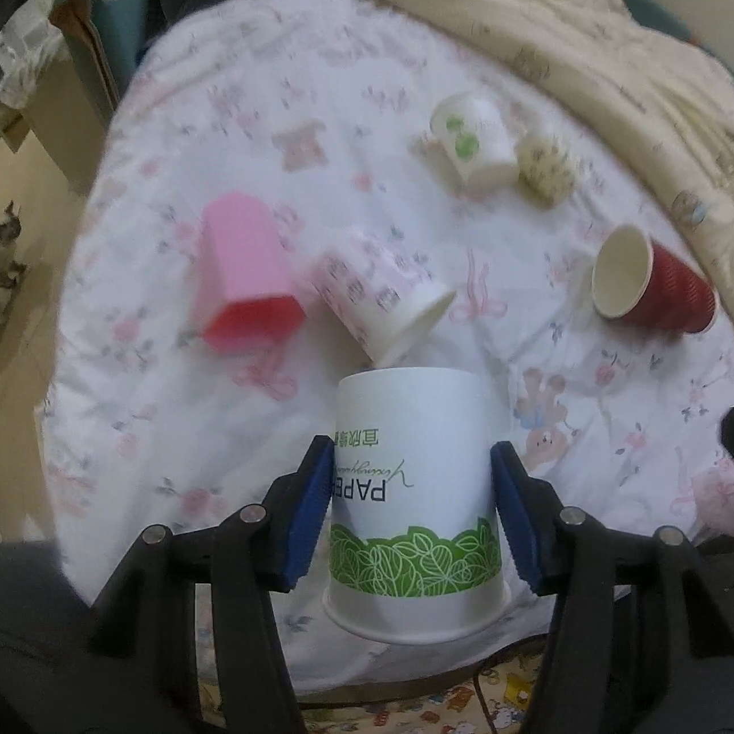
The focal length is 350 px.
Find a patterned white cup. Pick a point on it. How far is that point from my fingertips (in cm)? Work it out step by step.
Where the fingertips would meet: pixel (410, 450), depth ~ 13.1 cm
Patterned white cup: pixel (381, 304), depth ~ 18.8 cm
Forward = object depth - fingertip depth = 18.8 - 13.1 = 5.7 cm
Right of the fingertips ~ -1.6 cm
Down from the fingertips ~ -6.4 cm
Total distance = sqrt(forward**2 + right**2 + down**2) = sqrt(5.7**2 + (-1.6)**2 + (-6.4)**2) = 8.7 cm
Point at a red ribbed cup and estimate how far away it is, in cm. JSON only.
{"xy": [652, 290], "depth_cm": 22.9}
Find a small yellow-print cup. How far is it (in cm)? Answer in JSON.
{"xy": [547, 167], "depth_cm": 27.7}
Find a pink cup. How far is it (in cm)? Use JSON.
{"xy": [244, 278], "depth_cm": 17.2}
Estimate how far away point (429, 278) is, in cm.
19.8
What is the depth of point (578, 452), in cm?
24.8
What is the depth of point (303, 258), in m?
0.243
